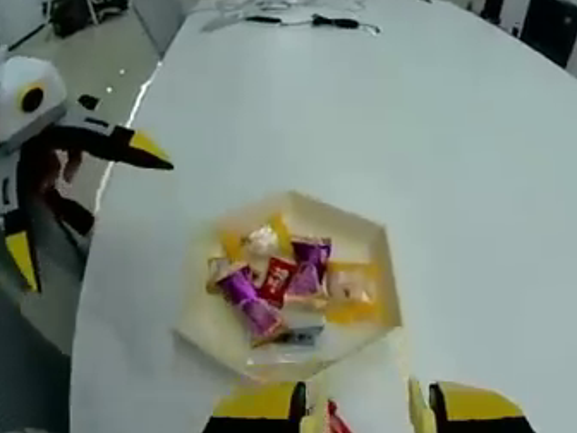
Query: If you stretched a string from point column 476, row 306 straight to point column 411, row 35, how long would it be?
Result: 90.1 cm
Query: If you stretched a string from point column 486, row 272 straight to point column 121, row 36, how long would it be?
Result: 507.0 cm
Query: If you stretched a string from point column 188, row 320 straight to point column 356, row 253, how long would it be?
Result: 18.3 cm
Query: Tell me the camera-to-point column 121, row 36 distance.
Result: 403.0 cm
